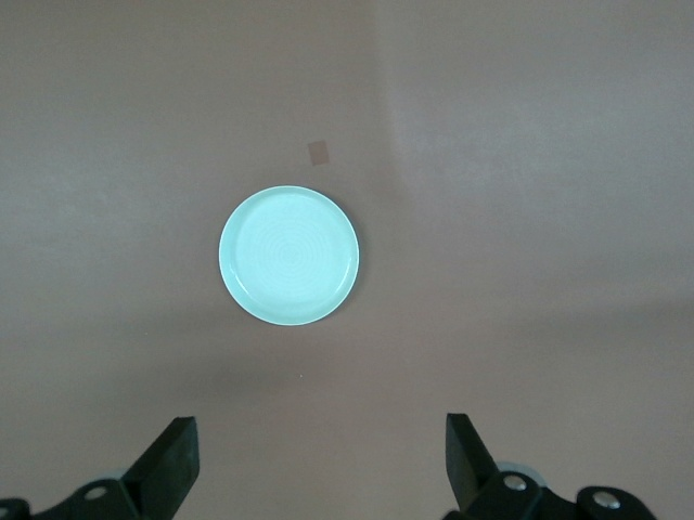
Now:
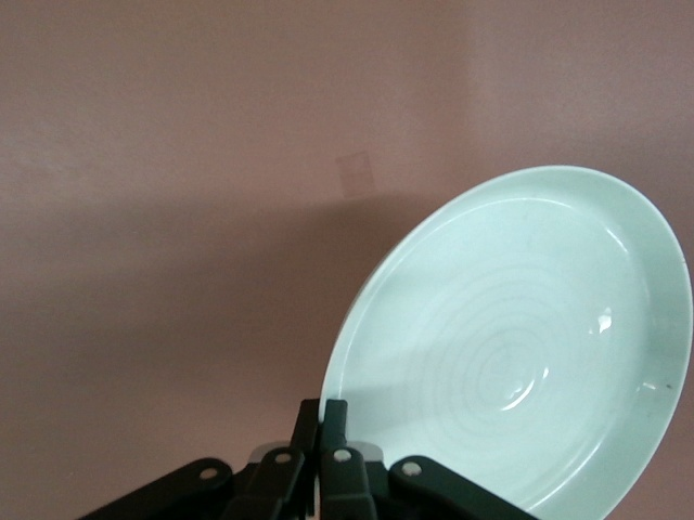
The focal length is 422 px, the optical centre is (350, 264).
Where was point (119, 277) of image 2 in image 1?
[186, 205]
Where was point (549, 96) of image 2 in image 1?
[425, 106]
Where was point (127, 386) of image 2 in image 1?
[184, 272]
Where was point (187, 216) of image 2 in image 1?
[226, 170]
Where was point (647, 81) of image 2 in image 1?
[481, 98]
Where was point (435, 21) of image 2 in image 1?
[361, 68]
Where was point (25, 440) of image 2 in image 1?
[122, 304]
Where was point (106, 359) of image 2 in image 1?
[174, 254]
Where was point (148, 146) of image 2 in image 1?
[208, 132]
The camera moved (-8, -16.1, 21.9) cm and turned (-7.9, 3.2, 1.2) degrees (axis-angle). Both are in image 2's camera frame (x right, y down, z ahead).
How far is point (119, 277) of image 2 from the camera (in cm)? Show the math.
Match in image 1: (186, 205)
Lens distortion: small
Corrected for the turn = (186, 205) rotated by (7.9, -3.2, -1.2) degrees = (151, 146)
Parallax in y = 146 − 277 = -131 px
Pixels from centre = 146 − 264 = -118 px
Depth = (focal length × move down − pixels from centre × move ahead) ÷ parallax = (422 × (-16.1) − (-118) × 21.9) ÷ (-131) = (-6794.2 − (-2584.2)) ÷ (-131) = -4210 ÷ (-131) = 32.1 cm
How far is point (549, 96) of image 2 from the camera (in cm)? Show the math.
Match in image 1: (425, 106)
Lens distortion: small
Corrected for the turn = (425, 106) rotated by (7.9, -3.2, -1.2) degrees = (401, 36)
Parallax in x = 401 − 549 = -148 px
Pixels from centre = 401 − 350 = 51 px
Depth = (focal length × move right − pixels from centre × move ahead) ÷ parallax = (422 × (-8) − 51 × 21.9) ÷ (-148) = (-3376 − 1116.9) ÷ (-148) = -4492.9 ÷ (-148) = 30.4 cm
